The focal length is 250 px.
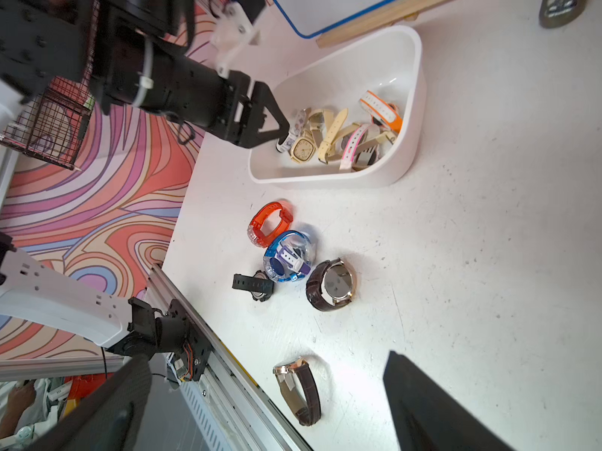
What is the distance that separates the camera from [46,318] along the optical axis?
0.31 metres

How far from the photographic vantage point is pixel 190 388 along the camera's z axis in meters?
0.46

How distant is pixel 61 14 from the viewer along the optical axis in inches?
6.50

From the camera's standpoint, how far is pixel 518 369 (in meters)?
0.22

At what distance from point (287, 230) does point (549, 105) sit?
0.945ft

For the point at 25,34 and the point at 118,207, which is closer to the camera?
the point at 25,34

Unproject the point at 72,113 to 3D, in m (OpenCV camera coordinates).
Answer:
(-0.488, -0.223, 0.482)

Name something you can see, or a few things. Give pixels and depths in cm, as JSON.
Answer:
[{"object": "brown leather-strapped metal watch", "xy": [299, 390], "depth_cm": 31.7}]

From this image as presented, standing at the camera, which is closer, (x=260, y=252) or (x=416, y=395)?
(x=416, y=395)

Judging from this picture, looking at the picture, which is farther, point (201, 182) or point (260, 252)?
point (201, 182)

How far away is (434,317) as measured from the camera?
0.853ft

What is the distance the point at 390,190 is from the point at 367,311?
136 millimetres

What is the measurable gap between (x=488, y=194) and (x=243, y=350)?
1.227ft

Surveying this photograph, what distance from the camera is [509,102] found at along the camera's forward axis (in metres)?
0.27

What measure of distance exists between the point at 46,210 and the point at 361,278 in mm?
717

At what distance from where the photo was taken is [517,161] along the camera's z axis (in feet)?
0.83

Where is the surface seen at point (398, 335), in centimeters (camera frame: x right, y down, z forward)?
(9.8, 10.5, 27.4)

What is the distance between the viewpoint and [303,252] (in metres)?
0.35
